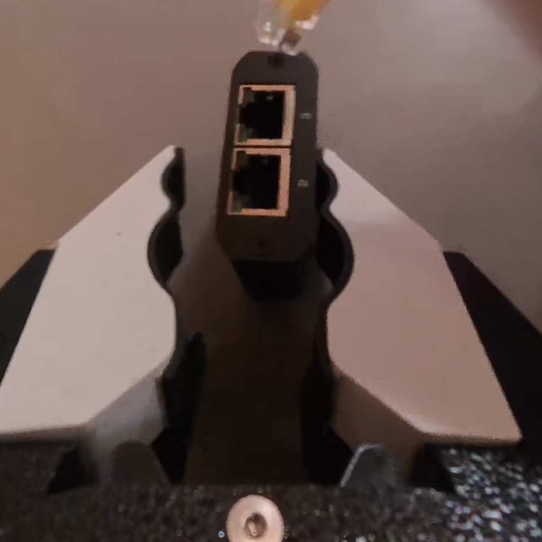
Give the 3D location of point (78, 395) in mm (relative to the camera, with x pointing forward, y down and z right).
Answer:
(69, 17, -28)

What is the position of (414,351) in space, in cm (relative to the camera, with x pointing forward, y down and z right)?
(7.7, 1.1, 2.2)

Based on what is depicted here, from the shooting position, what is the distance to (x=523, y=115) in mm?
157

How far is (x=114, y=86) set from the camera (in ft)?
0.539

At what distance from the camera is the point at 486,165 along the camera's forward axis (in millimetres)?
154

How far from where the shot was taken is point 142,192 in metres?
0.107

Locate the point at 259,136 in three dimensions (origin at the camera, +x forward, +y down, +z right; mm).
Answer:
(113, -35, -3)

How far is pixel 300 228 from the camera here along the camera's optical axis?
10.1 centimetres

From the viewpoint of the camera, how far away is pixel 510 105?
0.517ft

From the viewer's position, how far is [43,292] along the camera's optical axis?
3.27 inches

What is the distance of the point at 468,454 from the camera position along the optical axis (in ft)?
0.218

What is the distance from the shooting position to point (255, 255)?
0.100 m
